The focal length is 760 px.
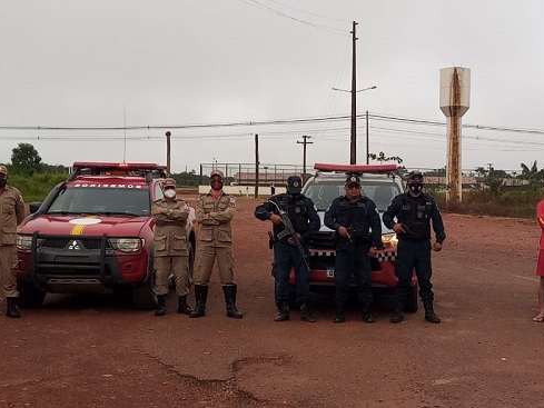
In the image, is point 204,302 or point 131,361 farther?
point 204,302

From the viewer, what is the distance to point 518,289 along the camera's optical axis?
1191 cm

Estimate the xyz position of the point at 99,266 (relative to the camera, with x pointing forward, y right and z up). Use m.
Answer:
(8.93, -2.00, -0.72)

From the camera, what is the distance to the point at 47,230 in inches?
360

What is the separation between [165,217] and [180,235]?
30 cm

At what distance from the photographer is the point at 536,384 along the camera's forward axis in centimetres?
625

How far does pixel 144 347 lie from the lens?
7564 millimetres

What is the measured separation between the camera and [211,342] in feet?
25.5

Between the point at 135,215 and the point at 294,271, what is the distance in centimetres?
236

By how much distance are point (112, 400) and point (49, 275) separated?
356cm

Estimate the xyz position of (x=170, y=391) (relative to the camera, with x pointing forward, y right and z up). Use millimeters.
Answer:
(6050, -796, -1482)

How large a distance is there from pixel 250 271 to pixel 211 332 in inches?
219

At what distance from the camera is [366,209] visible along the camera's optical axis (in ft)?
29.3

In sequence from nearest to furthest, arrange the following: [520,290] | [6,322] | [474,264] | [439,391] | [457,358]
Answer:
[439,391]
[457,358]
[6,322]
[520,290]
[474,264]

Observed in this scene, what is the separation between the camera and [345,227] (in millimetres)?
8810

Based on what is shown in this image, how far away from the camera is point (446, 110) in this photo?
36400 millimetres

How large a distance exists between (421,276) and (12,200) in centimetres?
494

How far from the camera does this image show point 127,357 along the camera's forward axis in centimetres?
714

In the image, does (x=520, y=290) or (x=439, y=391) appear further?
(x=520, y=290)

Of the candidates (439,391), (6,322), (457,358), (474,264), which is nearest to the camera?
(439,391)

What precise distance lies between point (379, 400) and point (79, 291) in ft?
14.9

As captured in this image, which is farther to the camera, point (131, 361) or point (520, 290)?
point (520, 290)

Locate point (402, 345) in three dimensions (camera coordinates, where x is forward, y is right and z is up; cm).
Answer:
(772, 132, -144)
